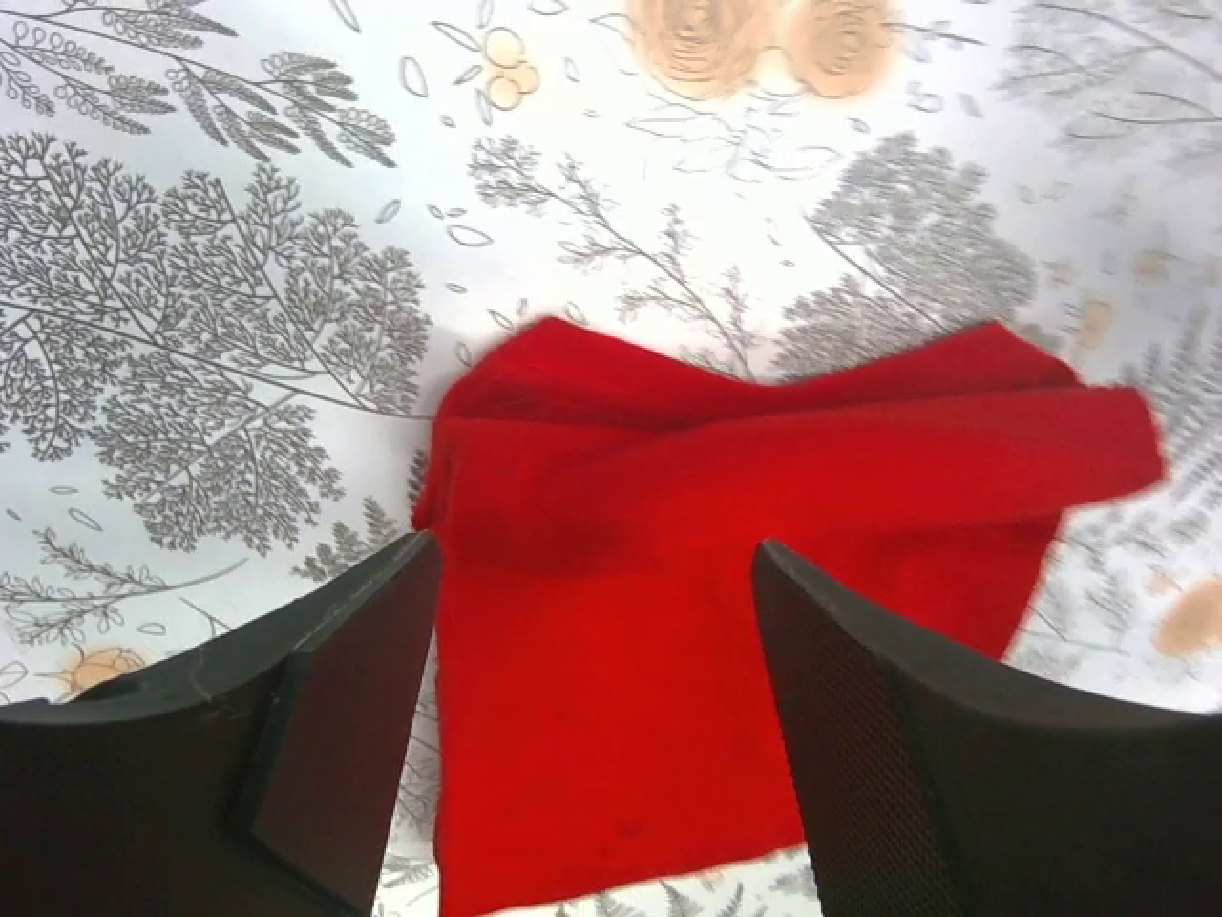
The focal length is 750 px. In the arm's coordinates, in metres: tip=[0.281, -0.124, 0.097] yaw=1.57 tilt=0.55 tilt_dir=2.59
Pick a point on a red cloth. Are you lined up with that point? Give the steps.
Red cloth: pixel (608, 482)
Going straight down, the gripper lands at: (529, 456)
Error right in the picture ≈ 0.019 m
Error up in the picture ≈ -0.006 m
Picture right, in the arm's axes = (cos(yaw), sin(yaw)) = (cos(1.57), sin(1.57)) = (0.001, 1.000)
Picture up, in the arm's axes = (-sin(yaw), cos(yaw)) = (-1.000, 0.001)
Move = error right · picture right + error up · picture up = 0.019 · (0.001, 1.000) + (-0.006) · (-1.000, 0.001) = (0.006, 0.019) m
Goal = tip + move = (0.281, -0.124) + (0.006, 0.019) = (0.287, -0.105) m
Distance to move = √(0.006² + 0.019²) = 0.01992 m
Lined up (within 0.02 m)? 0.01992 < 0.02, so yes
